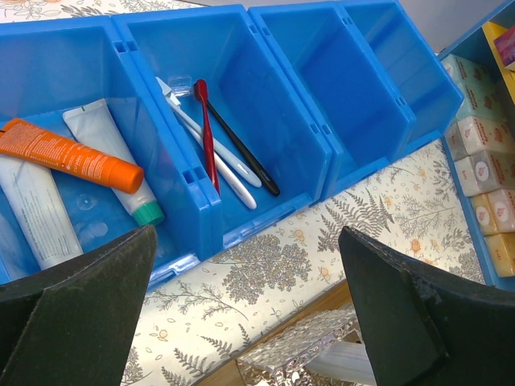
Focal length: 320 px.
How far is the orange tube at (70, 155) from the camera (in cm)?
31.0
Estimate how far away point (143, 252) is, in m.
0.13
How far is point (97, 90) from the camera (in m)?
0.35
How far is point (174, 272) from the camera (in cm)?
28.6
